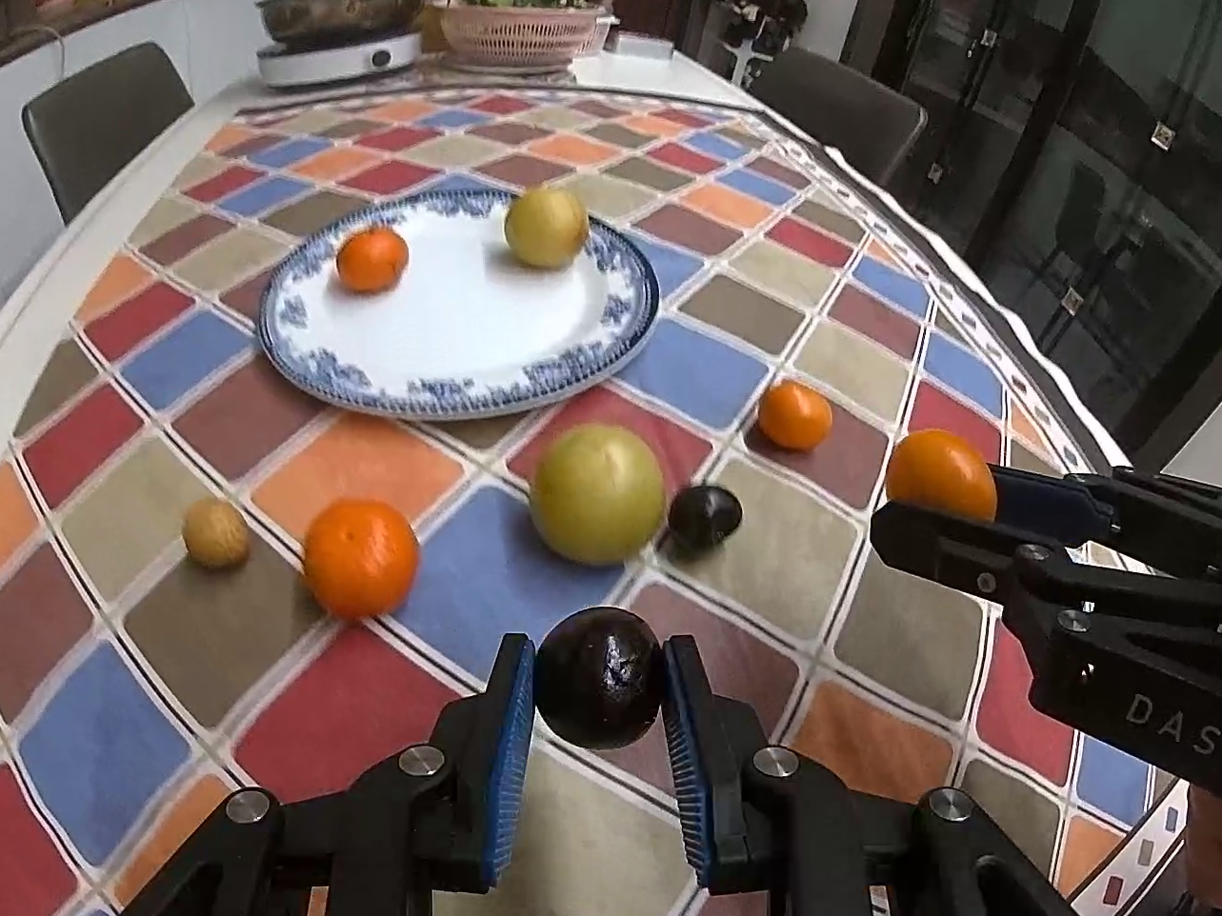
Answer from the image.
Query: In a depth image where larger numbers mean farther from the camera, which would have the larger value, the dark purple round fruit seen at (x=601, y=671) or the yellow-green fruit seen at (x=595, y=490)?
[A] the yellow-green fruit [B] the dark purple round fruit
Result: A
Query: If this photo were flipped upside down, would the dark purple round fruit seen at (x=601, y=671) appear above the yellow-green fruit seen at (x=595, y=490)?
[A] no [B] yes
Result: B
